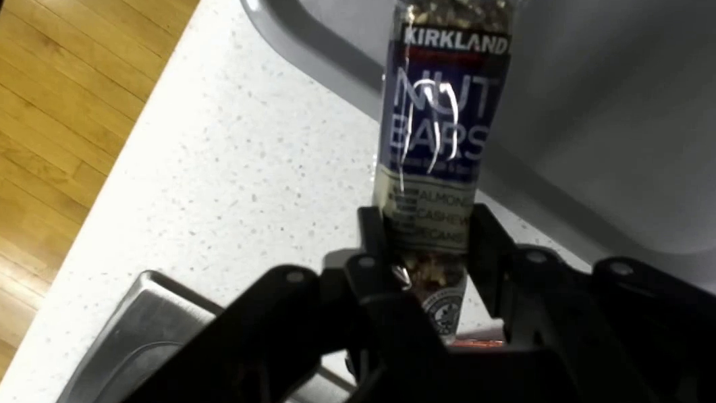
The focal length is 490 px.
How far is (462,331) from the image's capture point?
294 mm

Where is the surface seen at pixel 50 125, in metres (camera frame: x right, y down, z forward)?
(-0.788, -0.195, 1.219)

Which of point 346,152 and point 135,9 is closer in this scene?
point 346,152

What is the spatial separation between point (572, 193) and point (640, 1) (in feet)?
0.297

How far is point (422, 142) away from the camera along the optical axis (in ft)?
0.479

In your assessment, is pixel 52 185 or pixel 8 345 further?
pixel 8 345

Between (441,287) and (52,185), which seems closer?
(441,287)

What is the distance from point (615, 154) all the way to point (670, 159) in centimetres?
2.5

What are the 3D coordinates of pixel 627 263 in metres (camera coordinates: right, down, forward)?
(0.068, 0.016, 0.129)

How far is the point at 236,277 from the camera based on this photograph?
28.9 cm

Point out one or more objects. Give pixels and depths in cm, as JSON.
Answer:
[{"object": "grey tray", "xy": [625, 83], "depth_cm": 22.8}, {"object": "nut bar", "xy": [437, 122], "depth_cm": 14.3}]

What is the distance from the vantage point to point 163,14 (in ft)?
3.556

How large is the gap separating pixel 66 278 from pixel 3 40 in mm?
1158

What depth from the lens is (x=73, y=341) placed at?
1.051 ft

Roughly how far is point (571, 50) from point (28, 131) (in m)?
1.389

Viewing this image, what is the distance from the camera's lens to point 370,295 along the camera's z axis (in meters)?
0.109

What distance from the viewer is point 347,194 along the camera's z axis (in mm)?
263

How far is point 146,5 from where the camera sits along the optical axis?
3.539 ft
